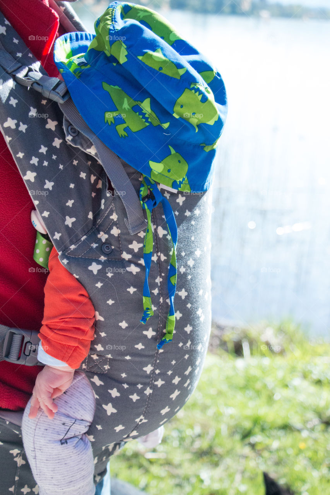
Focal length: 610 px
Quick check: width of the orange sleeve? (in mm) 76
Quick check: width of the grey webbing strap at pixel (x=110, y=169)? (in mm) 26
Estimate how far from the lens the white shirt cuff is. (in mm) 902
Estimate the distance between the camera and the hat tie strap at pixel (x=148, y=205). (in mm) 913
